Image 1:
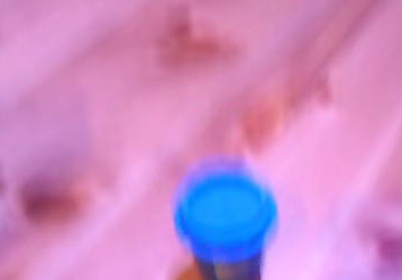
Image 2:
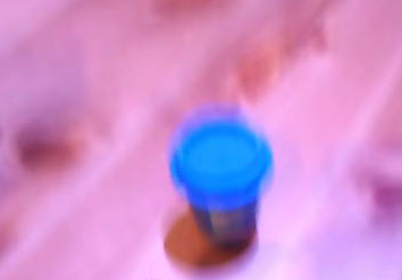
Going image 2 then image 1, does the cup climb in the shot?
no
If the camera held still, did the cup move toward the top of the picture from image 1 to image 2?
yes
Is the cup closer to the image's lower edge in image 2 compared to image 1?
no
